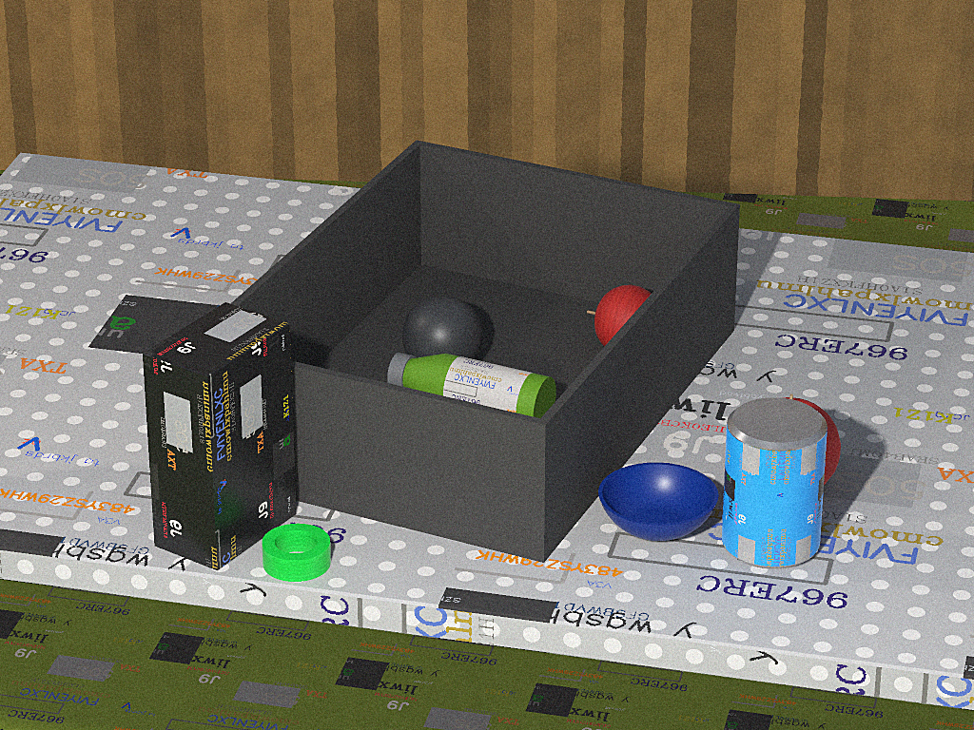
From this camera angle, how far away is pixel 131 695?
377.2cm

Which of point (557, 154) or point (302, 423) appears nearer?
point (302, 423)

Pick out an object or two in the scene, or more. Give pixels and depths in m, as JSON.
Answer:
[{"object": "bowl", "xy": [658, 500], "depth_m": 2.370}]

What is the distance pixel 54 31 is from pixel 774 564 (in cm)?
287.9

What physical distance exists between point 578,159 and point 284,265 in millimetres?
2543

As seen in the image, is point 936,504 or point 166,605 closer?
point 936,504

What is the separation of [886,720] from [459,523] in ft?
5.002

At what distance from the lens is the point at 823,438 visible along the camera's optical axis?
2260mm

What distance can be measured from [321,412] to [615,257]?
40.2 centimetres

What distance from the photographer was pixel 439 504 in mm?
2322

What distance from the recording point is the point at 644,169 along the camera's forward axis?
4.980 metres

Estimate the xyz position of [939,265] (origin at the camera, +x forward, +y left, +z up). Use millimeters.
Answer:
(2726, -401, 88)

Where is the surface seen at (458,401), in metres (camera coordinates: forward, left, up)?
(2.276, 0.021, -0.027)

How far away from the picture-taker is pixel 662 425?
8.144 ft

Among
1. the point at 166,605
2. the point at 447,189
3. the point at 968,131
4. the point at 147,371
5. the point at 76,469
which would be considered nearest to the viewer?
the point at 147,371

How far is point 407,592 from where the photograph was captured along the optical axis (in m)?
2.270

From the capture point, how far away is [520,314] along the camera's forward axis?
2641mm

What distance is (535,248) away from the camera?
104.81 inches
